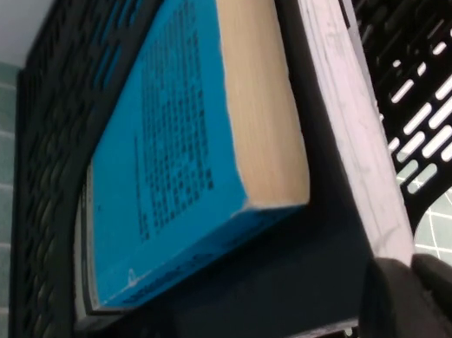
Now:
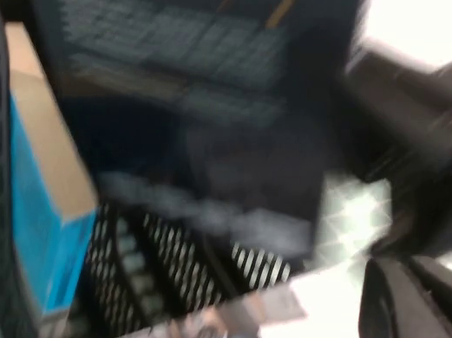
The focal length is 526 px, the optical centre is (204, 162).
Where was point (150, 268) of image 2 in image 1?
hidden
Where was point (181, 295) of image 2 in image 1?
hidden
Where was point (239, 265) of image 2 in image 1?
hidden
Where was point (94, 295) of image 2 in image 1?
hidden
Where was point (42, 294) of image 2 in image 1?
[112, 279]
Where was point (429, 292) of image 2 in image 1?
on the gripper
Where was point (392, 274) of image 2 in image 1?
on the gripper
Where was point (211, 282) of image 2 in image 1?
hidden
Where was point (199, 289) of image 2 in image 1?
hidden
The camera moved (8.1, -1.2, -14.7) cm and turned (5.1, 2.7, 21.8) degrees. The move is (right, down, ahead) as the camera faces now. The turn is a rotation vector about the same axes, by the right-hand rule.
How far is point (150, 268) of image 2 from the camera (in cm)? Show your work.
In image 1: hidden, so can't triangulate
Depth ≈ 52.6 cm
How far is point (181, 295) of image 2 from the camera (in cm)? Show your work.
In image 1: hidden, so can't triangulate
Depth ≈ 49.6 cm
